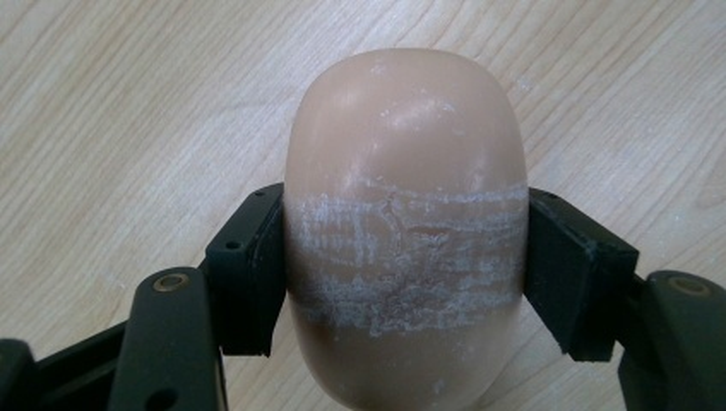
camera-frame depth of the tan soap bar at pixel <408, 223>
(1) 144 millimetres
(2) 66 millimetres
2
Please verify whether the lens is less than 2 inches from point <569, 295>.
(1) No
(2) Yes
1
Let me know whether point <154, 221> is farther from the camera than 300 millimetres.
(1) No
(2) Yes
1
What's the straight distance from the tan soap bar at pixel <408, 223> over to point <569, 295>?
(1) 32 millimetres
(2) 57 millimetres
1
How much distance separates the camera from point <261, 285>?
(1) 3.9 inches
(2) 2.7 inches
2
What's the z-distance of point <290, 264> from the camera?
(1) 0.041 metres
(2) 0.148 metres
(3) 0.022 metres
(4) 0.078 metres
4
